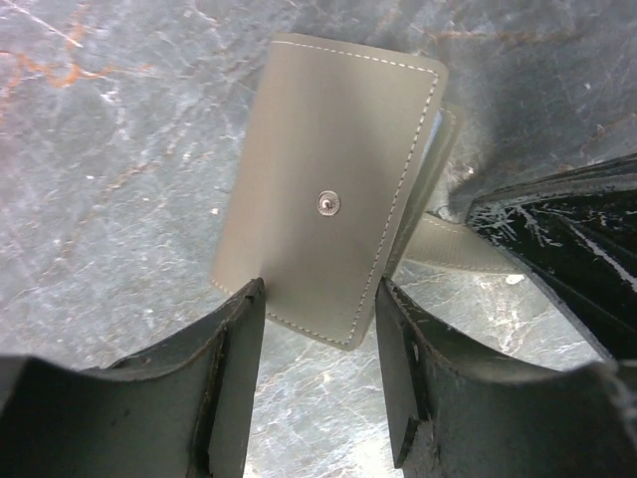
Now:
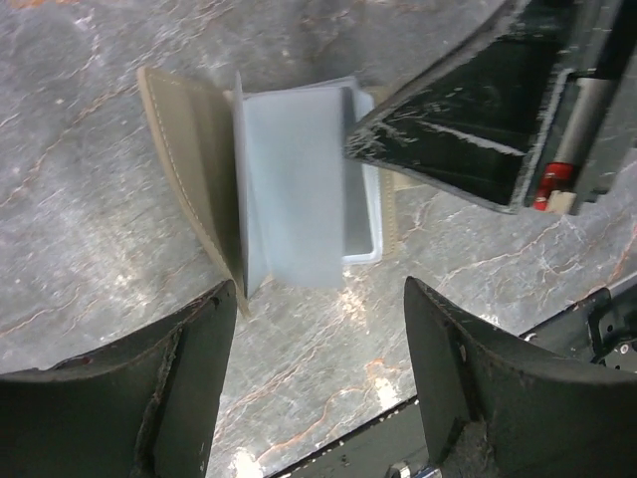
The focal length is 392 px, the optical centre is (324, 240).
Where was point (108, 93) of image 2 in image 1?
[132, 168]
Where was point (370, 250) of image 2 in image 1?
moved
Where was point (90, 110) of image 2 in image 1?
[115, 186]
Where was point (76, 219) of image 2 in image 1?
[104, 292]
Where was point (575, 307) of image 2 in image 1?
out of view
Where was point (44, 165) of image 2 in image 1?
[78, 238]
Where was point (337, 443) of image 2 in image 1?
out of view
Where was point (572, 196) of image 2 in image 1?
moved
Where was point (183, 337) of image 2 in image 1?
on the gripper
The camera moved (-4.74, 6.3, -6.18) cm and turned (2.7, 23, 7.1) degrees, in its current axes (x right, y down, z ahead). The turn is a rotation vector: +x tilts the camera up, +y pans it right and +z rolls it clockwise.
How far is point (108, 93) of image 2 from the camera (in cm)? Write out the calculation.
In image 1: (132, 168)
Lens distortion: small
Corrected for the turn = (132, 168) rotated by (-2.7, -23, -7.1) degrees = (-136, 209)
Parallax in x = -136 - 108 = -244 px
Pixels from centre = -136 - 324 = -460 px
Depth = (focal length * move right - pixels from centre * move ahead) / parallax = (392 * (-4.74) - (-460) * (-6.18)) / (-244) = (-1858.08 - 2842.8) / (-244) = -4700.88 / (-244) = 19.3 cm
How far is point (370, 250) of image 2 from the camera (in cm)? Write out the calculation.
In image 1: it moved, so can't triangulate
Depth: about 20.9 cm
